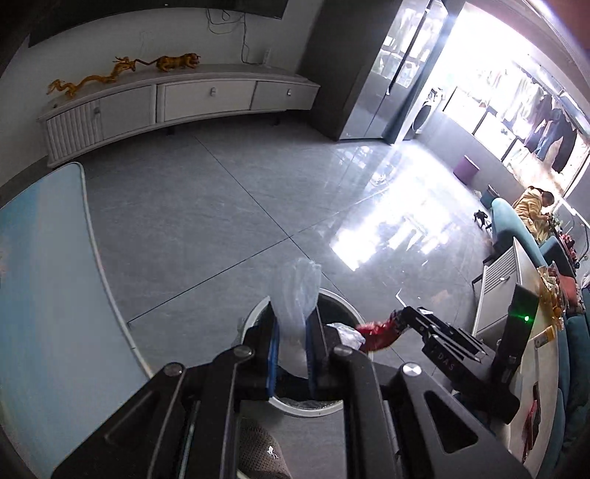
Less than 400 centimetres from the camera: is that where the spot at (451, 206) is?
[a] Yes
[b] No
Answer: a
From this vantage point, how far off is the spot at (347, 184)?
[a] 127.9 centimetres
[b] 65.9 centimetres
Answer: a
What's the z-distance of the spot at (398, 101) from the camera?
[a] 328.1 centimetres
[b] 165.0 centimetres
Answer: b
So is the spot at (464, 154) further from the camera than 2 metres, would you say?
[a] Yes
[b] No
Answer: a
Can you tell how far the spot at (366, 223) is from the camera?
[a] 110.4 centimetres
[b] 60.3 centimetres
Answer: a
